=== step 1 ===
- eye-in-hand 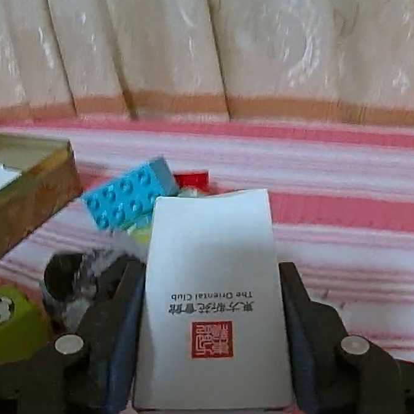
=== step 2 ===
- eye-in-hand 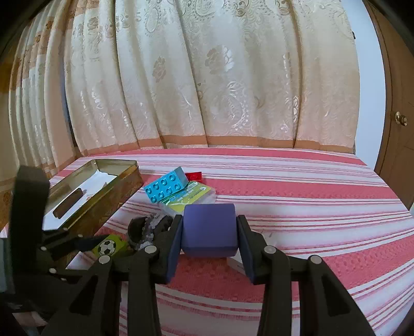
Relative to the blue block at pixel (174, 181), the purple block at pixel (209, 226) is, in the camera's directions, 0.051 m right, 0.028 m down and 0.127 m back.
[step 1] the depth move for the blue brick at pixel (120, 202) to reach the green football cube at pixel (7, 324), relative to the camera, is closer
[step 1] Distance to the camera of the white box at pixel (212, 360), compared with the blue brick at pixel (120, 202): closer.
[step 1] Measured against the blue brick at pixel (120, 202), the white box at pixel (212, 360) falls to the right in the image.
